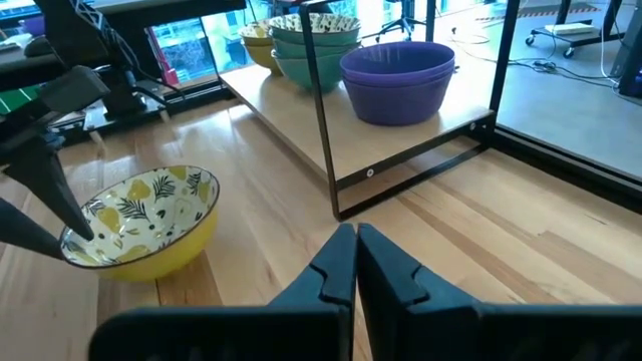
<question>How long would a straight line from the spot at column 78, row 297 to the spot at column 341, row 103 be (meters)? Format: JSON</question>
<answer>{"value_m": 0.318}</answer>
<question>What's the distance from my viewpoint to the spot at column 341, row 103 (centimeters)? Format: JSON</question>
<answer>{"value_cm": 39.8}</answer>
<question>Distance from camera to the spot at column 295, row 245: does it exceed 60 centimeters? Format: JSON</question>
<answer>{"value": false}</answer>
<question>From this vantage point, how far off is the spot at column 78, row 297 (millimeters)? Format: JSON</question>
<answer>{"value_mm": 266}</answer>
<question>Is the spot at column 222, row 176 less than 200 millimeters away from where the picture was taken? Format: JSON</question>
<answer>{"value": false}</answer>
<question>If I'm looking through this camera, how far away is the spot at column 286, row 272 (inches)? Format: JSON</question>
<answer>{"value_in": 10.3}</answer>
